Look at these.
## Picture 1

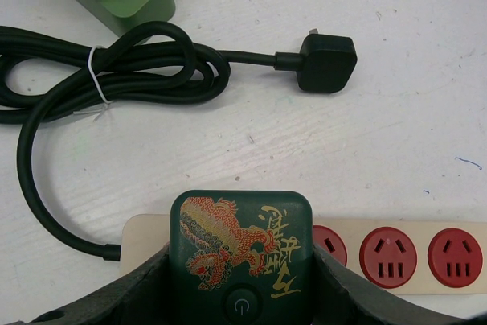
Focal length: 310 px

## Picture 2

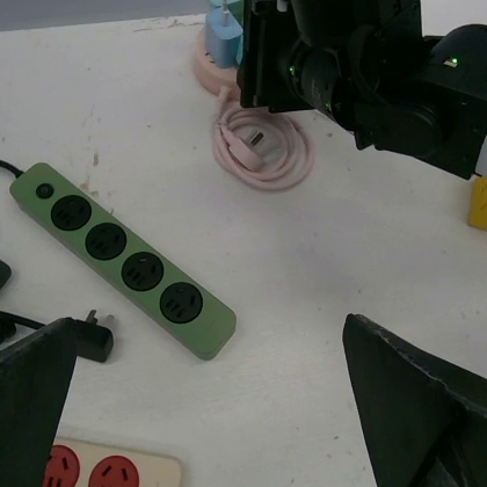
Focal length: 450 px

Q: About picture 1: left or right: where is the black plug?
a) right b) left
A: a
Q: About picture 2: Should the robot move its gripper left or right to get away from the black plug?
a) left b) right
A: b
